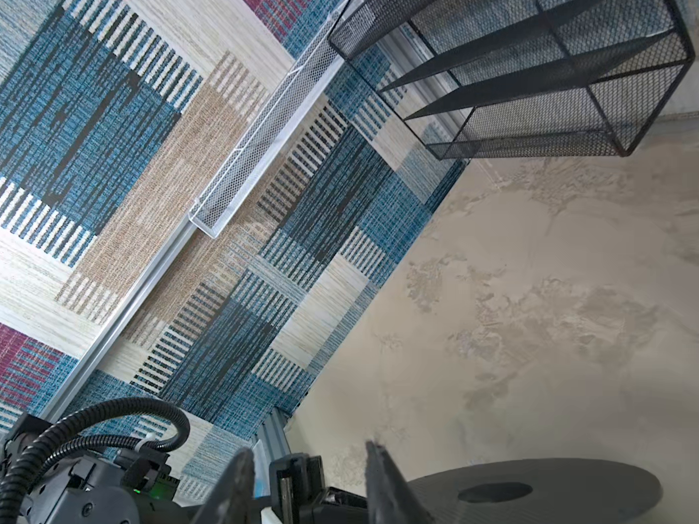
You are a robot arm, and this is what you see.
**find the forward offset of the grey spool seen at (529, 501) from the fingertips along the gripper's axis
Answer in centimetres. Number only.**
7.2

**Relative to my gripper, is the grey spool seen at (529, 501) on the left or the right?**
right

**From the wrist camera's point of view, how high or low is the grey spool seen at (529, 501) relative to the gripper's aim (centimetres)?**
13.6 down

